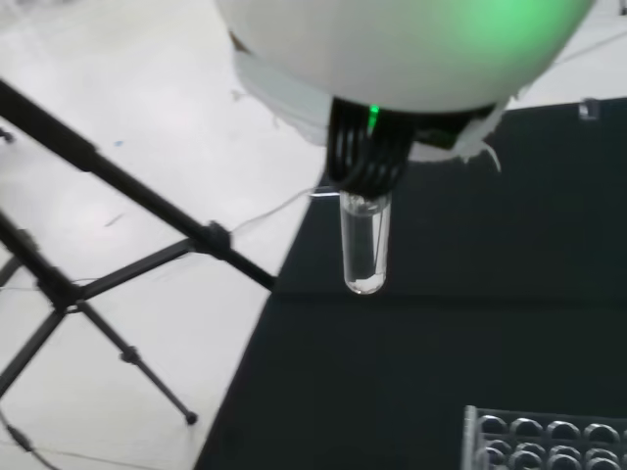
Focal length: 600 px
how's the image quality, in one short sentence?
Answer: it's a bit soft and blurry, with the pale floor looking very bright.
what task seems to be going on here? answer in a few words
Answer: moving a test tube with a gripper
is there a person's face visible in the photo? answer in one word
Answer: no
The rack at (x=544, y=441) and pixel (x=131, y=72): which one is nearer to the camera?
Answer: The rack at (x=544, y=441)
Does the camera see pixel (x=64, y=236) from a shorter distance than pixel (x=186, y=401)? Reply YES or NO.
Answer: NO
